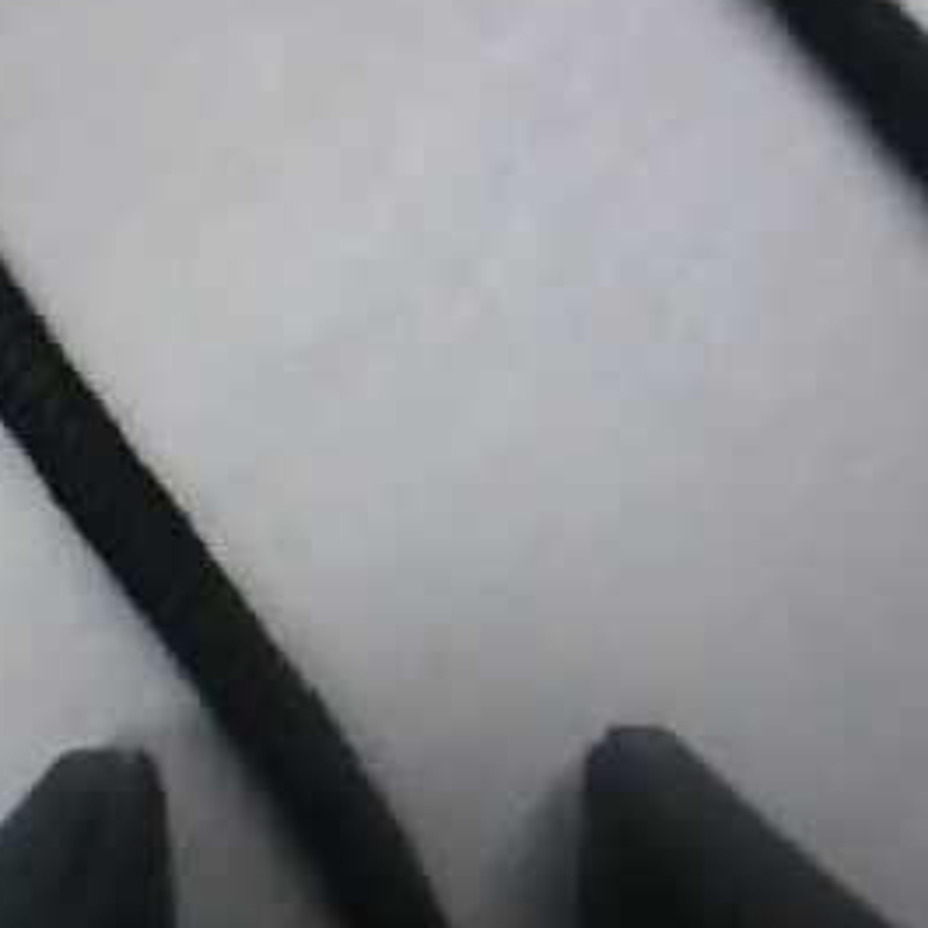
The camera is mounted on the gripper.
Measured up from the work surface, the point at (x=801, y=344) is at zero millimetres.
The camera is one hundred twenty-one millimetres above the work surface.
